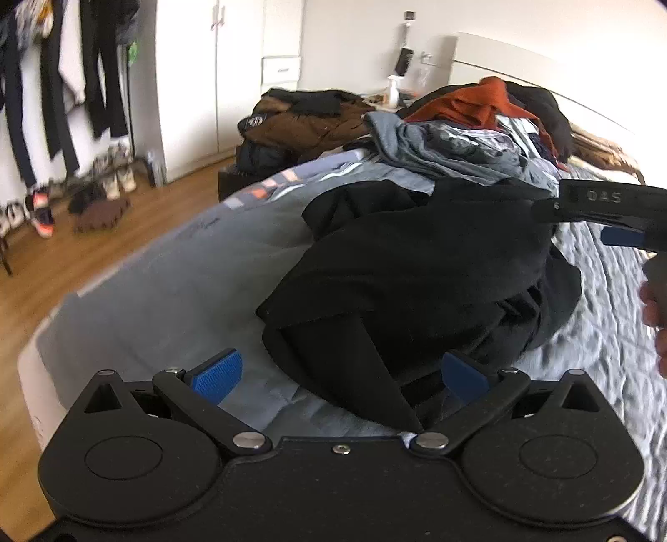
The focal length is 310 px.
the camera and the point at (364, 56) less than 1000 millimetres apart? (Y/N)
N
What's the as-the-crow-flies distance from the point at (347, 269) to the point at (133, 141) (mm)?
1889
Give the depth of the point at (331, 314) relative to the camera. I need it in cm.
21.4
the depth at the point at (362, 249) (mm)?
248
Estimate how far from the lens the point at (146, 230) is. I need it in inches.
45.9
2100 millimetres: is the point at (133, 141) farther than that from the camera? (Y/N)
N
